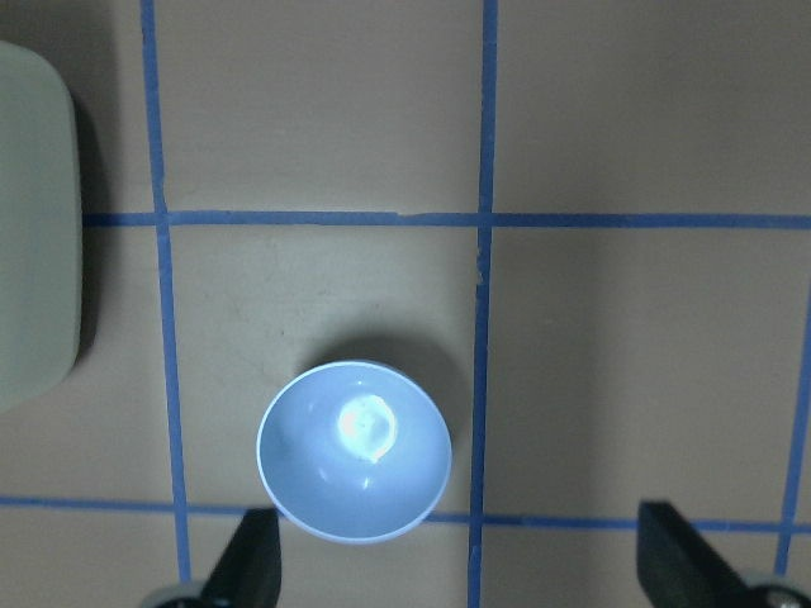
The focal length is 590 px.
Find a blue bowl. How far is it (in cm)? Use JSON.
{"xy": [352, 442], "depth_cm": 44.6}
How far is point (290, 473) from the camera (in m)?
0.419
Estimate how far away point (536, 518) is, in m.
0.455
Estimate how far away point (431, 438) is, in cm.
42.0
